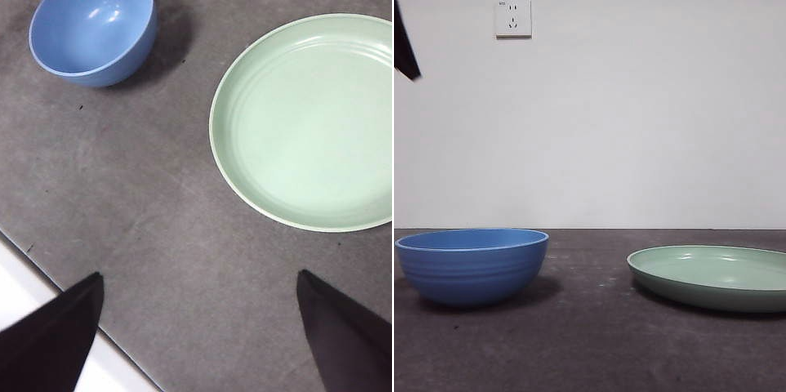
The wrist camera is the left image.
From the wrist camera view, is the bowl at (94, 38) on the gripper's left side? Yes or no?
Yes.
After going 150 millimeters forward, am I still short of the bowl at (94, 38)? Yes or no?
Yes.
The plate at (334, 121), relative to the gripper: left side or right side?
Right, as far as I can tell.
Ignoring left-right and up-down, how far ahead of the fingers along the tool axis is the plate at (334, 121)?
That'd be 22.6 centimeters.
